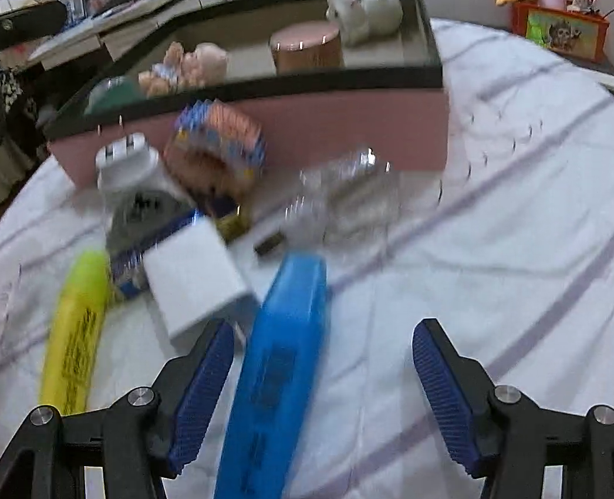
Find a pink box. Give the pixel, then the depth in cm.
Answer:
[328,125], 17.0 cm

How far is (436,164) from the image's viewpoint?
175 millimetres

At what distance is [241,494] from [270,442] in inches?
0.80

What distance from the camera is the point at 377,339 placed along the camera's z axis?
129 mm

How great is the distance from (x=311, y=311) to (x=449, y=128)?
0.145 meters

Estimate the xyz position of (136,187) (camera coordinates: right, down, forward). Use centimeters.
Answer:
(-8.6, -3.0, 16.7)

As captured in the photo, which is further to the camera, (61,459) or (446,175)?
(446,175)

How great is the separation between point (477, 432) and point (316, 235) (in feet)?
0.369

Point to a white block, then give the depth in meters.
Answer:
(199,284), 0.140 meters

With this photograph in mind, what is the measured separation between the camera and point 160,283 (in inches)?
5.66

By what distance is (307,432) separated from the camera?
11.3 centimetres

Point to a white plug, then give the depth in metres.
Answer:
(126, 167), 0.163 metres

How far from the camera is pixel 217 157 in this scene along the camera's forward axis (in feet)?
0.564

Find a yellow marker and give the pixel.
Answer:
[75, 331]

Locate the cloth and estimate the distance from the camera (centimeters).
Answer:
(533, 255), 13.3 centimeters

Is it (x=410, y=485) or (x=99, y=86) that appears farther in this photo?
(x=99, y=86)

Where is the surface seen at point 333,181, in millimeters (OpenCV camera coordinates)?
(12, -33, 171)

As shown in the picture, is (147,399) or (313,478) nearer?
(147,399)

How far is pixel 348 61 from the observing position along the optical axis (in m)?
0.272

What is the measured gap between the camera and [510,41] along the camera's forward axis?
0.259m

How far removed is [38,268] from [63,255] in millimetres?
25

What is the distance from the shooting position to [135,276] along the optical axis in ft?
0.537

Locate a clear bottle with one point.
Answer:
(345, 196)
